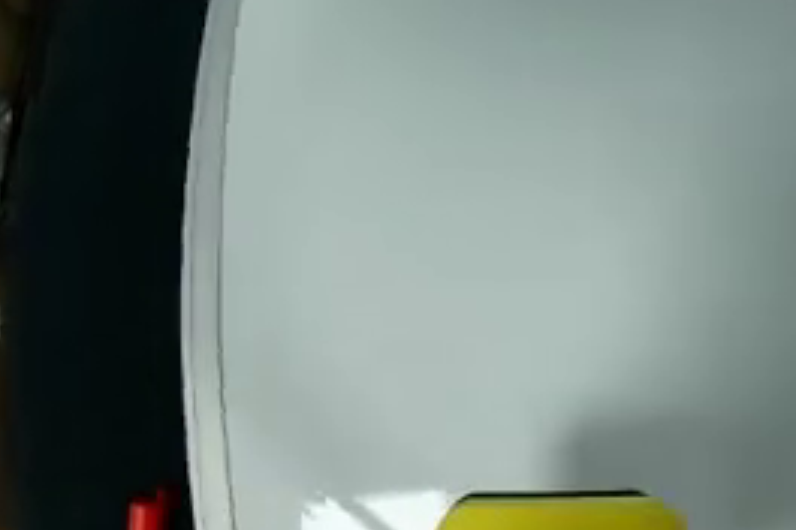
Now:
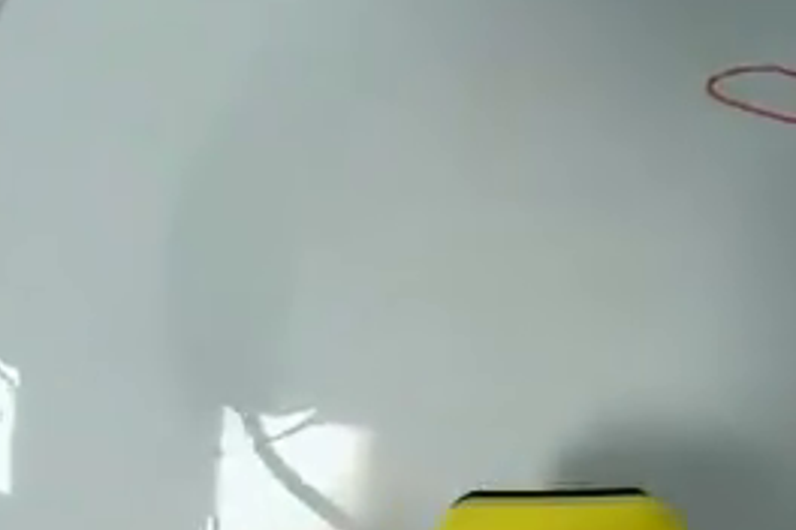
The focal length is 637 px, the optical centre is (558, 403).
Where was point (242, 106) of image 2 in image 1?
[739, 49]
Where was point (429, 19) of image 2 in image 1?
out of view
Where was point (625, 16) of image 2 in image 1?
out of view
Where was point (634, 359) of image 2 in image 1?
out of view
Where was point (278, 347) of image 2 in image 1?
out of view
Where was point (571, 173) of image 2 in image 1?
out of view
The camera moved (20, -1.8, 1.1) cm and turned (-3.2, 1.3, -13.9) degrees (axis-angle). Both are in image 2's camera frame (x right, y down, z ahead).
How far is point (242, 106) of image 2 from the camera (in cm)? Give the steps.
In image 1: (739, 49)
Lens distortion: too large to triangulate
Depth ≈ 18.2 cm
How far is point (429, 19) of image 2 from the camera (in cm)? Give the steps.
In image 1: out of view, so can't triangulate
Depth ≈ 18.0 cm
